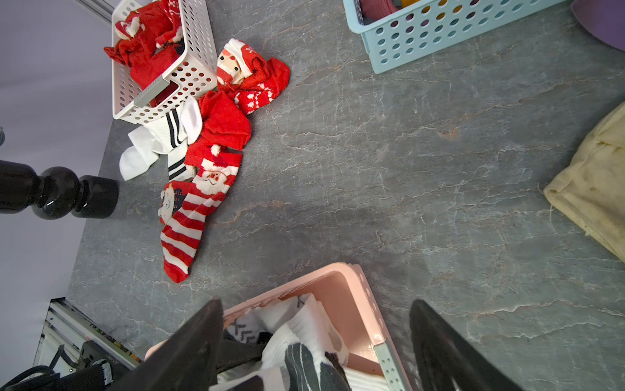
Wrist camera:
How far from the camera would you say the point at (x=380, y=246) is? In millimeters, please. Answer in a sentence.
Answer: The point at (x=380, y=246) has a depth from the camera of 261 millimeters.
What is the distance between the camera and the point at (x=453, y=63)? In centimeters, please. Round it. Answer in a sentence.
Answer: Looking through the camera, the point at (x=453, y=63) is about 26 centimeters away.
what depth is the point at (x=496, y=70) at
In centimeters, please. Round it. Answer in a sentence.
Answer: From the lens, the point at (x=496, y=70) is about 24 centimeters away.
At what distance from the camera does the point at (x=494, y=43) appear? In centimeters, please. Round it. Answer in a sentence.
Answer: The point at (x=494, y=43) sits 25 centimeters from the camera.
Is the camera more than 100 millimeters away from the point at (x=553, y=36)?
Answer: Yes
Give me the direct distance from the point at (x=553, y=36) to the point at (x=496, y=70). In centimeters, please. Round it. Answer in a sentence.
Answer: The real-world distance between the point at (x=553, y=36) and the point at (x=496, y=70) is approximately 6 centimeters.
